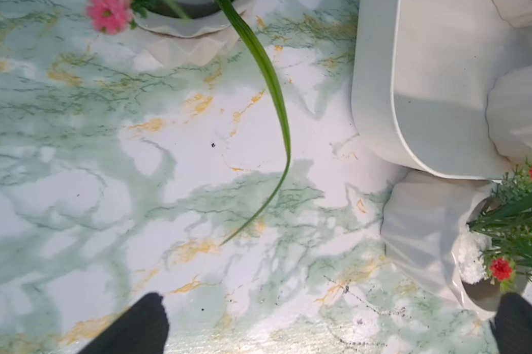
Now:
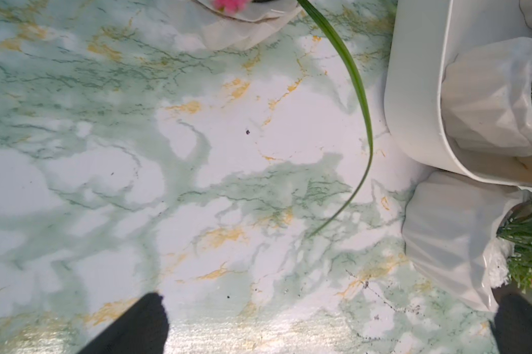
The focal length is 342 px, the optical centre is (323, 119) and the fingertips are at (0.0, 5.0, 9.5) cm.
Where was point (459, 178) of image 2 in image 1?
[429, 176]
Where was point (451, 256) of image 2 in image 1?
[424, 254]
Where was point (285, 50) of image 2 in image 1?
[246, 62]
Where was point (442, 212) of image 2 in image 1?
[415, 211]
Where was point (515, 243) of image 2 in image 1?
[491, 236]
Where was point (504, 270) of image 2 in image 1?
[481, 264]
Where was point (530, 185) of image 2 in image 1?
[498, 177]
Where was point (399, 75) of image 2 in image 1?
[361, 77]
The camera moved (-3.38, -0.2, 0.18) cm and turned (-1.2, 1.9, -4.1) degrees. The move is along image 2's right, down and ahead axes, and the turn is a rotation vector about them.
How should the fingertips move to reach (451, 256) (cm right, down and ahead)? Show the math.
In image 1: (424, 254)
Lens distortion: small
Corrected for the turn = (424, 254) rotated by (1.2, -1.9, 4.1) degrees = (402, 251)
Parallax in x = 402 - 451 = -49 px
Pixels from centre = 402 - 323 = 79 px
Depth = (focal length × move right - pixels from centre × move ahead) / parallax = (342 × (-3.38) - 79 × 0.18) / (-49) = (-1155.96 - 14.22) / (-49) = -1170.18 / (-49) = 23.9 cm
Right of the camera ≈ 8.9 cm
Down from the camera ≈ 9.0 cm
From the fingertips = (right, down, depth) - fingertips = (8.9, 9.0, 23.9) - (0.0, 5.0, 9.5) = (8.9, 4.0, 14.4) cm
Between the fingers? no
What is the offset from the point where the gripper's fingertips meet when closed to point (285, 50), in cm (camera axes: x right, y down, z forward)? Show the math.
In image 1: (246, 62)
Lens distortion: small
Corrected for the turn = (246, 62) rotated by (1.2, -1.9, 4.1) degrees = (238, 48)
Parallax in x = 238 - 285 = -47 px
Pixels from centre = 238 - 323 = -85 px
Depth = (focal length × move right - pixels from centre × move ahead) / parallax = (342 × (-3.38) - (-85) × 0.18) / (-47) = (-1155.96 - (-15.3)) / (-47) = -1140.66 / (-47) = 24.3 cm
Right of the camera ≈ -2.7 cm
Down from the camera ≈ -4.6 cm
From the fingertips = (right, down, depth) - fingertips = (-2.7, -4.6, 24.3) - (0.0, 5.0, 9.5) = (-2.7, -9.6, 14.8) cm
Between the fingers? no
